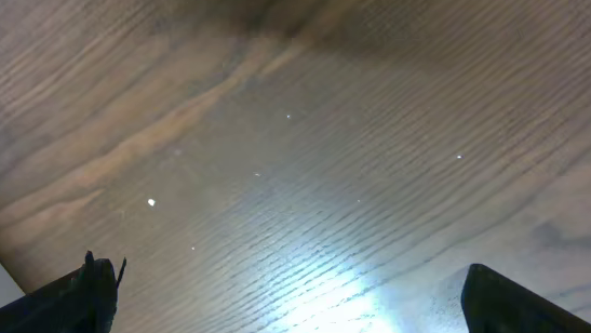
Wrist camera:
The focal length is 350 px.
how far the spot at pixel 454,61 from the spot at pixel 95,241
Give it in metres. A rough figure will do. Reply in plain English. It comes to 0.28 m.
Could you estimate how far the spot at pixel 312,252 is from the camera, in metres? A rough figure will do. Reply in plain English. About 0.25 m from the camera.
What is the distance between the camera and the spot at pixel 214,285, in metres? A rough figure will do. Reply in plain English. Approximately 0.25 m.
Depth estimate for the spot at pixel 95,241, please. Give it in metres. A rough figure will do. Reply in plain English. 0.26 m.
